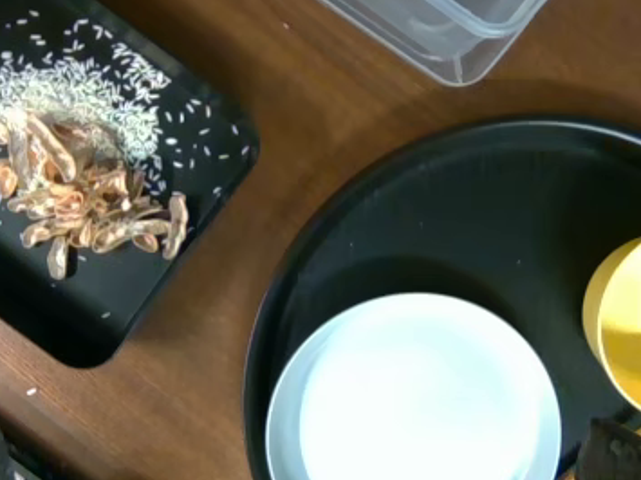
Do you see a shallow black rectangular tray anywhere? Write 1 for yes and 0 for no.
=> 1
